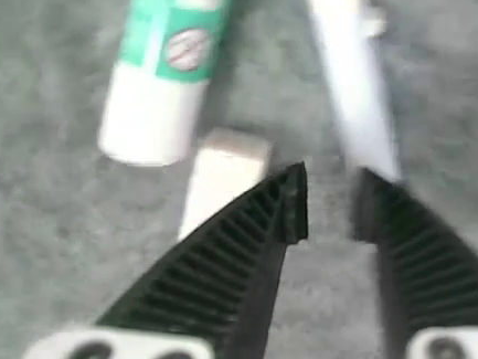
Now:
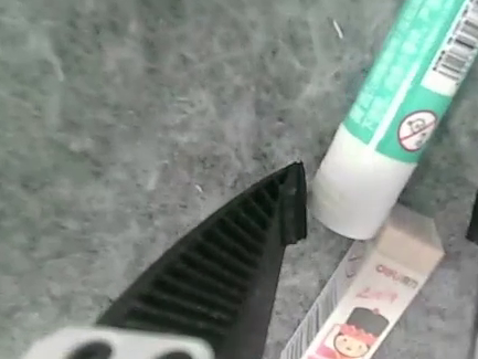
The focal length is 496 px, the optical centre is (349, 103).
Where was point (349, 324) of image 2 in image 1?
hidden
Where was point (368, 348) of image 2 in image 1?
hidden
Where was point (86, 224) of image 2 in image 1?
out of view
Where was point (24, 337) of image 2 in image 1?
out of view
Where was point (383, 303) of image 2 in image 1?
hidden
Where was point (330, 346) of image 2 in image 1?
hidden
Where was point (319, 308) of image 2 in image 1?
hidden
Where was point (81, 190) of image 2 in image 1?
out of view
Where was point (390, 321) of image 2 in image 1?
hidden
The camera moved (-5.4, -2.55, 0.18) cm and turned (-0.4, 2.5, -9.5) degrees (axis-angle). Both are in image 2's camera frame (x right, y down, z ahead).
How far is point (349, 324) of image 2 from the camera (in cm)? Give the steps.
Match in image 1: hidden, so can't triangulate
Depth ≈ 12.5 cm
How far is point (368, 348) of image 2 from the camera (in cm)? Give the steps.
Match in image 1: hidden, so can't triangulate
Depth ≈ 12.8 cm
